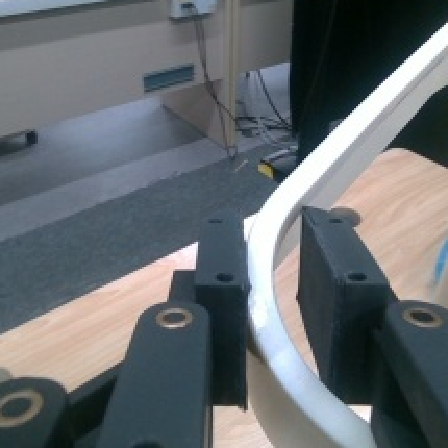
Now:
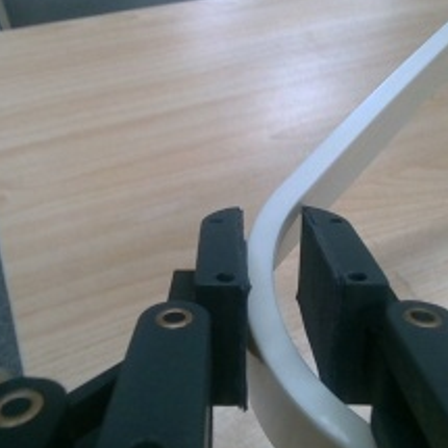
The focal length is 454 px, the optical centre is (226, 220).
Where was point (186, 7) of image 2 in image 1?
[81, 303]
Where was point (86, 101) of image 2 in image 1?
hidden
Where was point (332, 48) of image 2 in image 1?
hidden
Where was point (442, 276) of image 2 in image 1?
out of view
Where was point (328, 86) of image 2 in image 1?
hidden
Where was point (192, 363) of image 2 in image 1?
on the gripper
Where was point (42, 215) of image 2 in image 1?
out of view
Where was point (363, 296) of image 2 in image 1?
on the gripper
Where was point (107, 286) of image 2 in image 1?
out of view
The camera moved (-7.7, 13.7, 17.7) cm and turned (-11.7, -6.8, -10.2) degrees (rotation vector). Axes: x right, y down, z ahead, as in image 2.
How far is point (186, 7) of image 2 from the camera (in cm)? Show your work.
Match in image 1: (81, 303)
Lens distortion: small
Corrected for the turn = (81, 303) rotated by (11.7, 6.8, 10.2) degrees = (136, 188)
Disparity in y = 188 - 7 = 181 px
Pixels from centre = 188 - 220 = -32 px
Depth = (focal length * move down - pixels from centre * move ahead) / disparity = (454 * 13.7 - (-32) * 17.7) / 181 = (6219.8 - (-566.4)) / 181 = 6786.2 / 181 = 37.5 cm
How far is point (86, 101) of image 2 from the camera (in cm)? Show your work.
Match in image 1: hidden, so can't triangulate
Depth ~ 28.8 cm
